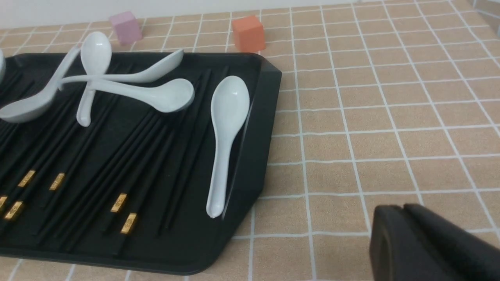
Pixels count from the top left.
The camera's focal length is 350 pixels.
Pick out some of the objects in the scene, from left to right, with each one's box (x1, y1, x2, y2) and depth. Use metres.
1. black tray: [0, 53, 281, 275], 0.293 m
2. white spoon: [0, 46, 80, 123], 0.402 m
3. black chopstick: [33, 109, 155, 244], 0.312 m
4. black chopstick: [41, 95, 119, 209], 0.341 m
5. white spoon: [60, 49, 184, 85], 0.452 m
6. black chopstick: [61, 119, 162, 251], 0.314 m
7. white spoon: [76, 32, 112, 127], 0.478 m
8. white spoon: [88, 79, 194, 113], 0.387 m
9. pink block: [109, 11, 143, 45], 0.529 m
10. white spoon: [206, 76, 250, 218], 0.384 m
11. orange block: [232, 16, 266, 52], 0.475 m

